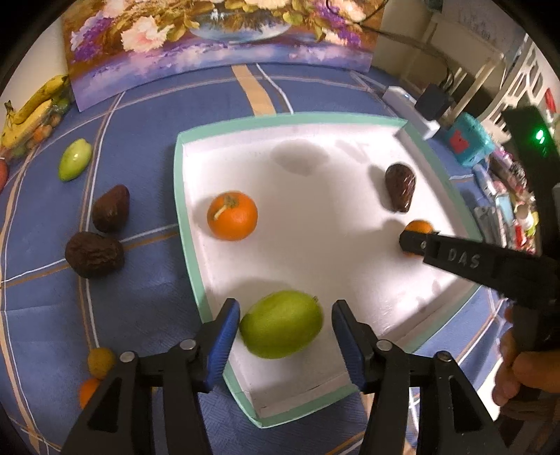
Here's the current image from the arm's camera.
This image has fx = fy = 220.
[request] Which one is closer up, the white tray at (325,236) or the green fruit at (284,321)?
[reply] The green fruit.
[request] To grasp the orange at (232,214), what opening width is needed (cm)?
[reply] 3.4 cm.
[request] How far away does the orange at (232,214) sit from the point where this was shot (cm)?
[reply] 13.4 cm.
